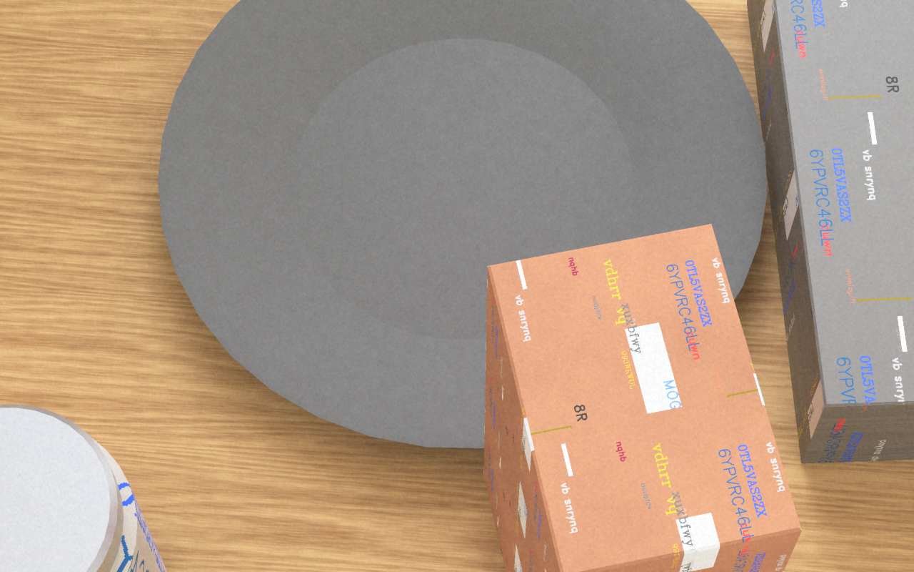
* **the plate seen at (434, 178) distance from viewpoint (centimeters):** 77.0
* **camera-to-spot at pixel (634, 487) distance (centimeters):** 54.2
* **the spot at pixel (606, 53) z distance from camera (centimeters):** 78.8
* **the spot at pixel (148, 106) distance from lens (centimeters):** 78.9
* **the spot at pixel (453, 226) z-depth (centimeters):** 76.1
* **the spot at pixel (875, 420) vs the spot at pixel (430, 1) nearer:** spot at pixel (875, 420)
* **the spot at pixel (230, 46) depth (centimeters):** 78.1
